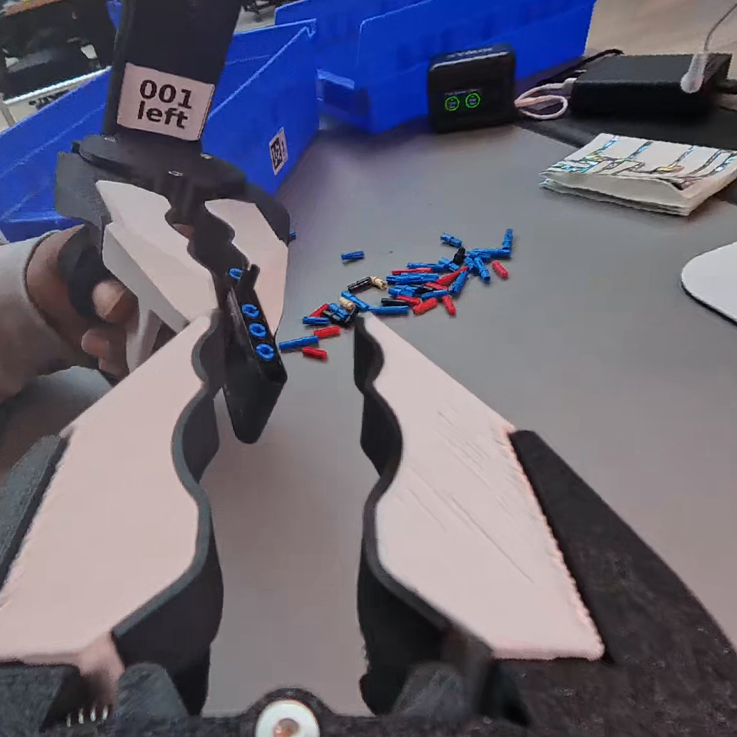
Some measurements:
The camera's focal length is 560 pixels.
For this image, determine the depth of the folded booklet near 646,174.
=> 397 millimetres.
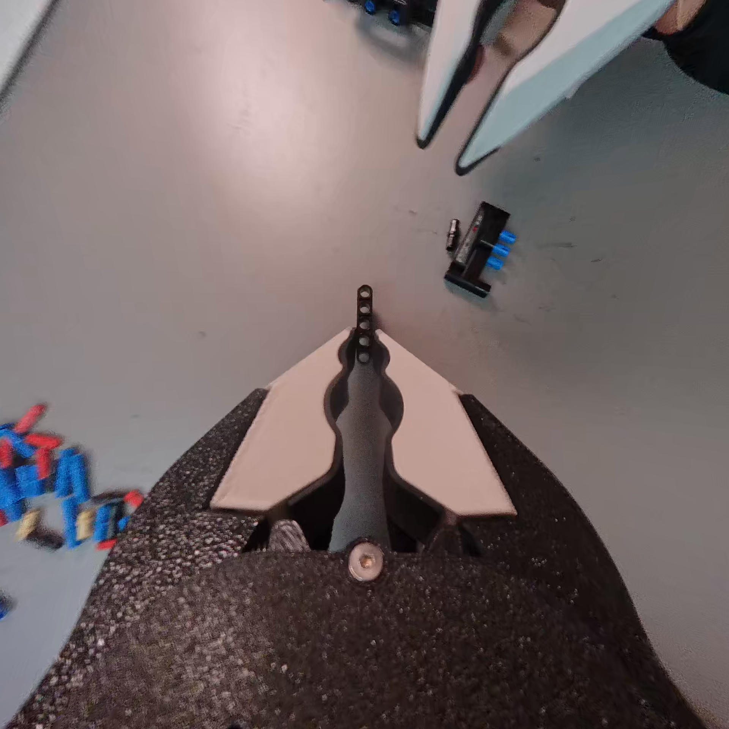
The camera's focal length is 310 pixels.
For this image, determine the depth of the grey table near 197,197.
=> 172 millimetres.
